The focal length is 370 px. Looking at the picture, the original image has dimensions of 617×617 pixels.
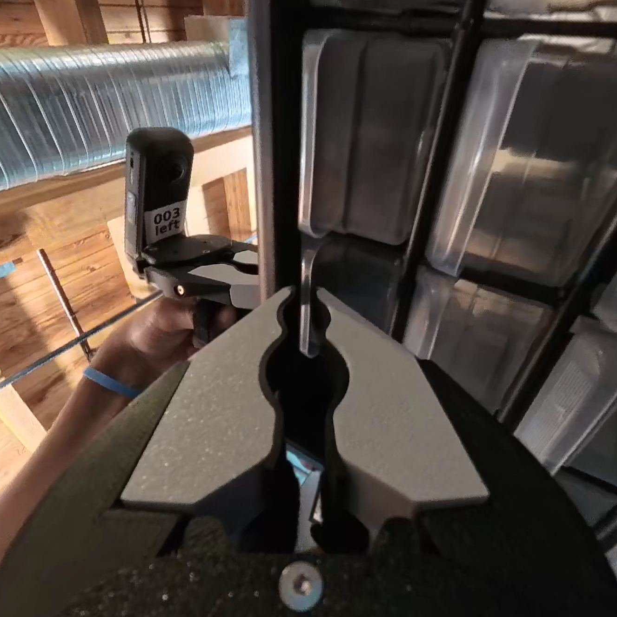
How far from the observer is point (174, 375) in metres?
0.090

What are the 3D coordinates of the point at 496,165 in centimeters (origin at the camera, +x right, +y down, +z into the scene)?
(4.7, -3.5, 9.6)

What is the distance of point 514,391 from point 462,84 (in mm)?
92

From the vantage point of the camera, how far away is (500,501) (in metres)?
0.062

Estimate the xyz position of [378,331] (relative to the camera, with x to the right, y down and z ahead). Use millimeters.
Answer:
(20, 7, 106)

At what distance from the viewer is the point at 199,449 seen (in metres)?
0.071

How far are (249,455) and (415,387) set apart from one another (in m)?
0.041

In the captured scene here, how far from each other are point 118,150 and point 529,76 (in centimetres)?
218.6

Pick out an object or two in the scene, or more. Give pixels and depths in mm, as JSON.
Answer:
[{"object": "black cabinet", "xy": [461, 151], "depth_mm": 96}]

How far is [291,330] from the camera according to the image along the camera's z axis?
0.425ft

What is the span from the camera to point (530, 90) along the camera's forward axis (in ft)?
0.282

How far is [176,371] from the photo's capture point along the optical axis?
91 mm

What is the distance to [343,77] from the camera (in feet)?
0.341

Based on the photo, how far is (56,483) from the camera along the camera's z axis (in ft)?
0.215

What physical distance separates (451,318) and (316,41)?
0.088m
